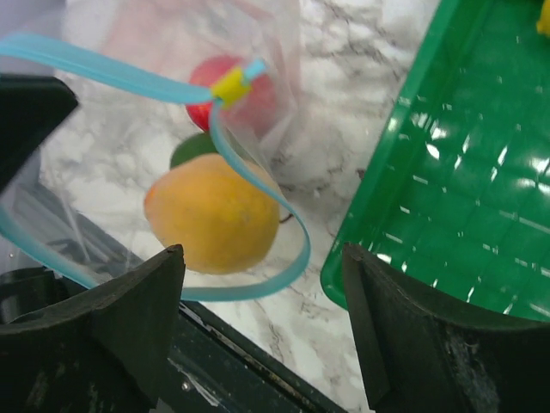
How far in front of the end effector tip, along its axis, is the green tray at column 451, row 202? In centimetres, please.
8.7 cm

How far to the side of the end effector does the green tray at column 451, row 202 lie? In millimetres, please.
right by 140 mm

